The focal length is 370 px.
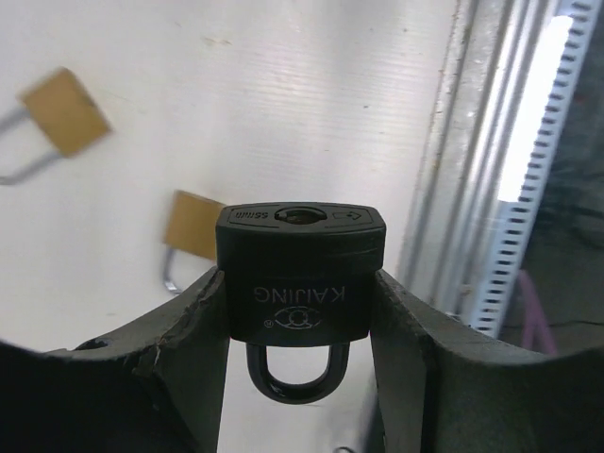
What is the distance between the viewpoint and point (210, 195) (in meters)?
0.338

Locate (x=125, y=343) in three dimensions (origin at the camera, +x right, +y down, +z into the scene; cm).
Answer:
(-3.5, 2.2, 7.2)

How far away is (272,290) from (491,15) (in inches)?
13.13

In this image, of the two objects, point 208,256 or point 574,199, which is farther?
point 574,199

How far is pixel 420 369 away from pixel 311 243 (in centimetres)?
5.1

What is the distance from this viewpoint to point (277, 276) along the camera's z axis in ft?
0.402

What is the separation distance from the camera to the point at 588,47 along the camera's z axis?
33.1 centimetres

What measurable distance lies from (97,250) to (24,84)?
15.0 cm

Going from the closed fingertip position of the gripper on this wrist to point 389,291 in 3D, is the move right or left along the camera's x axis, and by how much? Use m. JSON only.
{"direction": "right", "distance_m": 0.027}

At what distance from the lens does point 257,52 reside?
31.0 centimetres

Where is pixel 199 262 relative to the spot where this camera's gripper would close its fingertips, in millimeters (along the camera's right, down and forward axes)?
(-98, 13, 203)

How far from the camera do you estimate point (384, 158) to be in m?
0.341

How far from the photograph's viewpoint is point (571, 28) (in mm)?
325

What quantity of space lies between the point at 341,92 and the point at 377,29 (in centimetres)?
5.9

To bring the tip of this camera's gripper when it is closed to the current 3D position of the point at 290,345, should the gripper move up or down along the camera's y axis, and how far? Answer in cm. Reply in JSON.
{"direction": "down", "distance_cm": 2.4}

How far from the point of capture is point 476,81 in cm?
33.2

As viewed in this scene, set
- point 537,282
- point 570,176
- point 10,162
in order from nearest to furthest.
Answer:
point 10,162, point 570,176, point 537,282

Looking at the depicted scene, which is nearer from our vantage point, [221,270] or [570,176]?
[221,270]

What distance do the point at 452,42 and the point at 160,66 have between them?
9.91 inches

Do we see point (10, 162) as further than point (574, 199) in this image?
No

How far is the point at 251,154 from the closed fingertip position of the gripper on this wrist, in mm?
206

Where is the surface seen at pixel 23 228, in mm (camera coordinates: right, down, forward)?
(-253, -1, 332)

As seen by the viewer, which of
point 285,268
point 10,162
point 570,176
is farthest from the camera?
point 570,176

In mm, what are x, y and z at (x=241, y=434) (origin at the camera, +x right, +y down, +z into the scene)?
(-68, 226, 407)

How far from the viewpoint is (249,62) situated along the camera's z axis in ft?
1.023

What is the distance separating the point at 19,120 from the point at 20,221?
0.089 m

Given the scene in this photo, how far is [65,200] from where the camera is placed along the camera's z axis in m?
0.329
